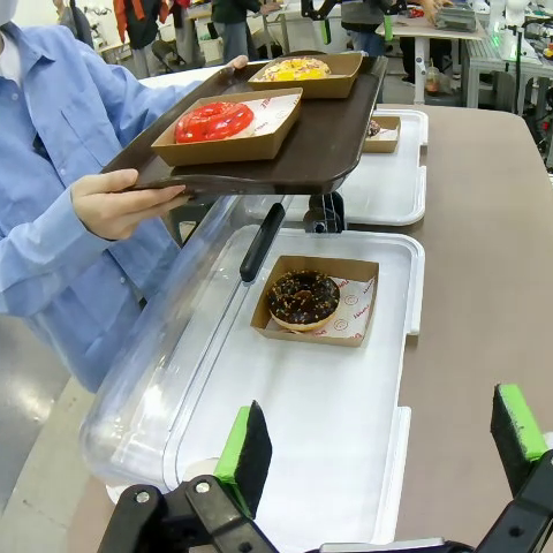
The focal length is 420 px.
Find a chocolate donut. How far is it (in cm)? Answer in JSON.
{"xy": [304, 296], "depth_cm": 54.3}
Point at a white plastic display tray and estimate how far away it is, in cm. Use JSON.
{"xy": [327, 398], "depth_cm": 45.3}
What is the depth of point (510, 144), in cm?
94.4
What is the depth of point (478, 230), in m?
0.709
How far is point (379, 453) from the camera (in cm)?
40.4
